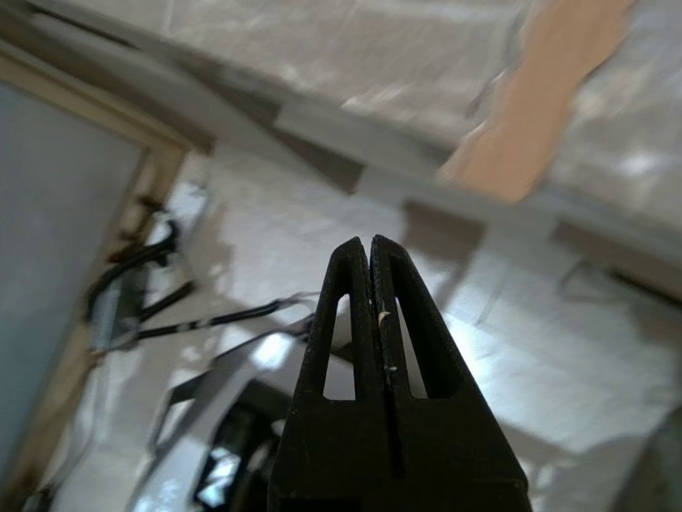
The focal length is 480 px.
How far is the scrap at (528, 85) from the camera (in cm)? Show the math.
Real size ~ 2.6 cm
Endpoints: (504, 71), (572, 110)
Size in pixels = sqrt((572 - 504)**2 + (110 - 71)**2) = 78 px
Distance from the camera = focal length * real size / size in pixels = 480 * 2.6 / 78 = 16.0 cm
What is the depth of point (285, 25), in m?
0.194
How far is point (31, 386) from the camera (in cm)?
123.8
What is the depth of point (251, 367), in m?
0.875
